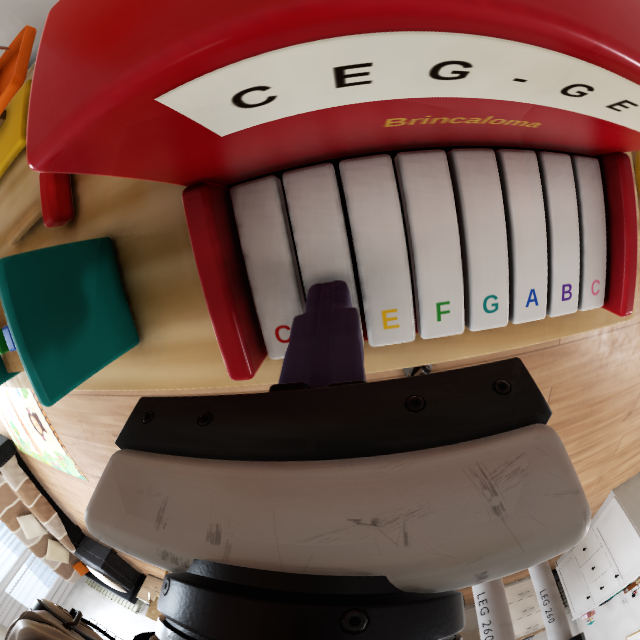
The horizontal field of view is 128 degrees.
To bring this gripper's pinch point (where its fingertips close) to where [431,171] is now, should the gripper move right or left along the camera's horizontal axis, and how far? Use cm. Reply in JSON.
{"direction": "right", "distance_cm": 5.4}

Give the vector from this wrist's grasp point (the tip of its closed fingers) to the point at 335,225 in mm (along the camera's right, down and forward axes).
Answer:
(3, -39, -4)

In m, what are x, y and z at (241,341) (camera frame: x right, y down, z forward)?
(-0.045, 0.012, 0.160)

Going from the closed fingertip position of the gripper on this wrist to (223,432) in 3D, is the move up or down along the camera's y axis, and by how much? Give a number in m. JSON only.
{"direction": "down", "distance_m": 0.038}

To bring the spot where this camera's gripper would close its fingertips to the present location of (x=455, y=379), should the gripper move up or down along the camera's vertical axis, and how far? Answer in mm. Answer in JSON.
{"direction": "down", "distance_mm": 25}

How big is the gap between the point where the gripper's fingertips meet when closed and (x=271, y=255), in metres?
0.042

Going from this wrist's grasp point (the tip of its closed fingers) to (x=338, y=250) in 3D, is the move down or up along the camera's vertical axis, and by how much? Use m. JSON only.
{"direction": "up", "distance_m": 0.026}

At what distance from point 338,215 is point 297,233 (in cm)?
2.4

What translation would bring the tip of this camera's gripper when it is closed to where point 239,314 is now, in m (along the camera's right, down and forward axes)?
(-0.052, 0.008, 0.007)

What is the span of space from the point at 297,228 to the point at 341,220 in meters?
0.024

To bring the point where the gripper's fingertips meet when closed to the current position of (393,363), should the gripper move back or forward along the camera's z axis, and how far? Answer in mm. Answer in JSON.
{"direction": "forward", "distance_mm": 71}

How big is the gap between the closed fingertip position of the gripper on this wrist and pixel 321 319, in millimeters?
37

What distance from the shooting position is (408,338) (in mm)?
164

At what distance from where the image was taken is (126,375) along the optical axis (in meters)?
0.263

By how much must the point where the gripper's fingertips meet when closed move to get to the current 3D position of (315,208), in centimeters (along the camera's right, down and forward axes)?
(-0.8, -4.8, -0.6)

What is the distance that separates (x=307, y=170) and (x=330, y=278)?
6.2 cm

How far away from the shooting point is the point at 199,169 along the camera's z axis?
11.3 cm

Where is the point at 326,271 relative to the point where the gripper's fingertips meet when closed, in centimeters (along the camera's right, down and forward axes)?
(-0.2, -1.5, 0.5)

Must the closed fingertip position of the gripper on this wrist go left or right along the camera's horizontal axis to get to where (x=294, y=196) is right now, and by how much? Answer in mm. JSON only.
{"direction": "left", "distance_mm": 20}

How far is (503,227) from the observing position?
13.6 centimetres
